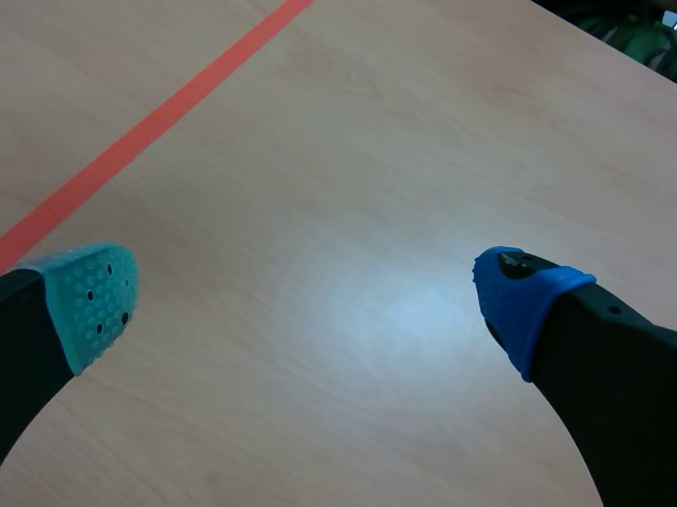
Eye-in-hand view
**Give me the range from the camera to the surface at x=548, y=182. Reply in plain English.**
It's roughly 39.8 centimetres from the lens.

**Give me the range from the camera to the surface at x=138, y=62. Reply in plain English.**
It's roughly 34.6 centimetres from the lens.

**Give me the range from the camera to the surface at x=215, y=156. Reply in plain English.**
It's roughly 32.6 centimetres from the lens.

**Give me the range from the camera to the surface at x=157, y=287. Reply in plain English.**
It's roughly 27.6 centimetres from the lens.

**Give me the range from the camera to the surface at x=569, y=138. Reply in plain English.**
It's roughly 43.1 centimetres from the lens.

